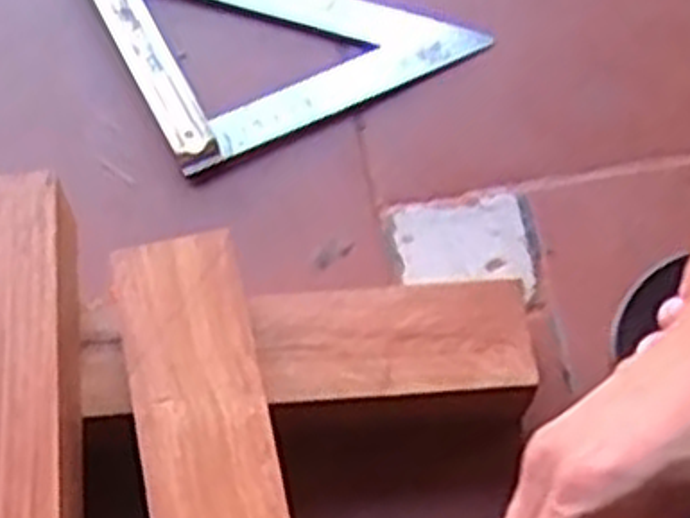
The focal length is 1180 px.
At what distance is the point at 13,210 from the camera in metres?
0.514

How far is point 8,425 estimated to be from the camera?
472mm

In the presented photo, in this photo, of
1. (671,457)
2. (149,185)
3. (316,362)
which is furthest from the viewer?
(149,185)

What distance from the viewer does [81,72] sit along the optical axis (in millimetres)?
662

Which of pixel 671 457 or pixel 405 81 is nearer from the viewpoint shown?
pixel 671 457

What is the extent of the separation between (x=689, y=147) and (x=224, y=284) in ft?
0.956

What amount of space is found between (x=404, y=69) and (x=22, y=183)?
249mm

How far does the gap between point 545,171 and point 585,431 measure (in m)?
0.303

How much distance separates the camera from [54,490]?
0.463 meters

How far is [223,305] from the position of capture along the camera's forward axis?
19.62 inches

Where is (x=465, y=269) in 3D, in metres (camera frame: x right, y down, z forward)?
(0.063, 0.006, 0.628)

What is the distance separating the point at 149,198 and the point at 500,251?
18.8 centimetres

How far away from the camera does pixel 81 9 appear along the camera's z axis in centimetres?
68.1

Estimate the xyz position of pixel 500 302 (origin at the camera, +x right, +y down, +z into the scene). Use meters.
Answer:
(0.073, 0.020, 0.558)

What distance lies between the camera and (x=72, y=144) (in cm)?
64.1

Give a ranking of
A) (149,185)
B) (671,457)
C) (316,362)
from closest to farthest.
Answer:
(671,457) < (316,362) < (149,185)

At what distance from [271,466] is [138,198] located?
8.37 inches

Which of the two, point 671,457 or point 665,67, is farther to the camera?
point 665,67

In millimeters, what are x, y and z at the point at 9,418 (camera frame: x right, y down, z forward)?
(-137, 65, 473)

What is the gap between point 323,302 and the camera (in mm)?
559

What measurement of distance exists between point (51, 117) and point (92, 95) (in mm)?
26

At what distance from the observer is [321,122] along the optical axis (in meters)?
0.663
